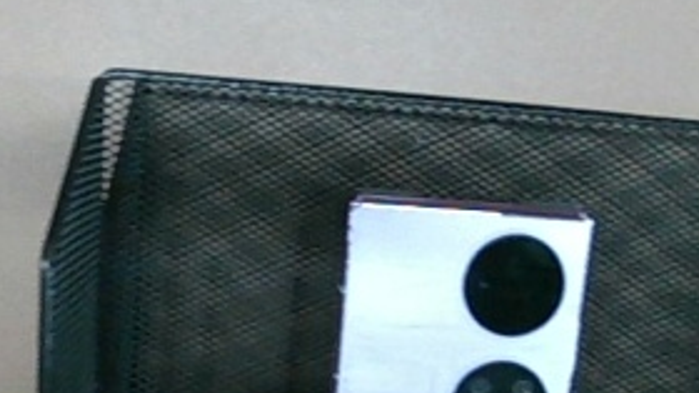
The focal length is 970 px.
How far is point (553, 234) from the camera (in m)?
0.295
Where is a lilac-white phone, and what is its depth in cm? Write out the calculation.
Position in the image: (458, 332)
Edges: (339, 327), (578, 348)
Apparent size = √((578 - 339)² + (348 - 327)²) = 240 px
True size ≈ 7.5 cm
Depth = focal length × true size / apparent size = 970 × 7.5 / 240 = 30.3 cm
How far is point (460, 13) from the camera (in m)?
0.361
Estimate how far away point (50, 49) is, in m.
0.364
